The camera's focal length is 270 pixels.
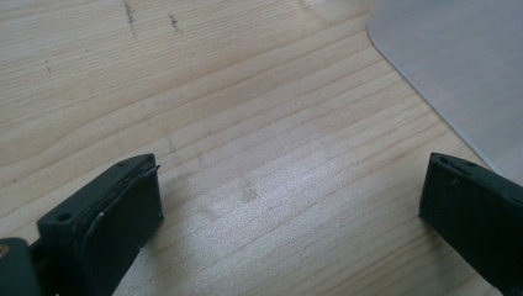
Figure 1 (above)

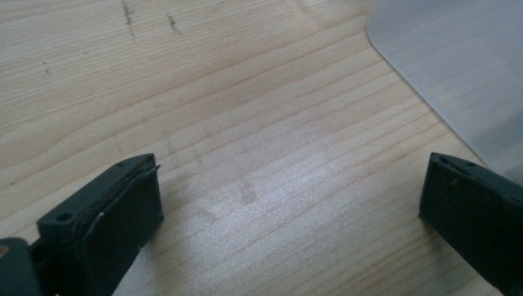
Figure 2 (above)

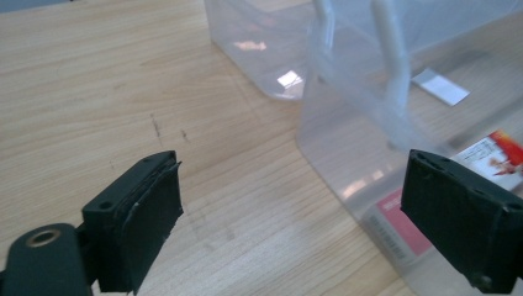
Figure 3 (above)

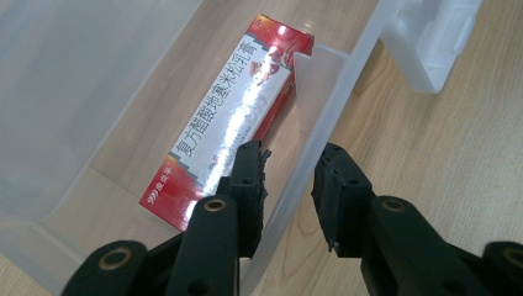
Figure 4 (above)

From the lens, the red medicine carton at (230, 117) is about 15.9 cm away.
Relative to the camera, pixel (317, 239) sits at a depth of 16.5 cm.
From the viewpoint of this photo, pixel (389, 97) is 18.1 cm away.
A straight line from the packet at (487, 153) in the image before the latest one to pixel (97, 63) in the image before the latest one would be 38.5 cm long.
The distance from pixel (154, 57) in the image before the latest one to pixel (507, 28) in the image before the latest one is 48.8 cm.
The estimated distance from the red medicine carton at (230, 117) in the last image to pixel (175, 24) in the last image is 11.3 cm.
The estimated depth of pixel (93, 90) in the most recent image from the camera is 21.3 cm.
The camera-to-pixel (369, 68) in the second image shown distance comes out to 12.8 cm.
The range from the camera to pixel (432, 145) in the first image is 11.1 cm.
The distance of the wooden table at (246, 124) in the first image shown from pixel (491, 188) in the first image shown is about 8.3 cm.
